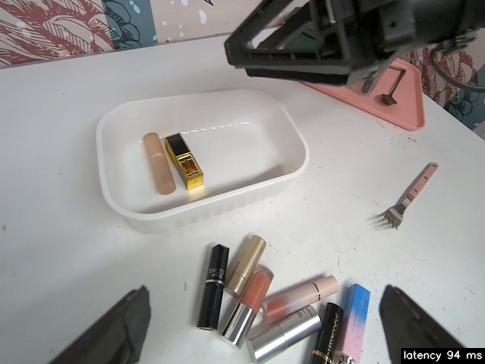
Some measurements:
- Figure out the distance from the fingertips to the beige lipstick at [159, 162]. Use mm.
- 278 mm
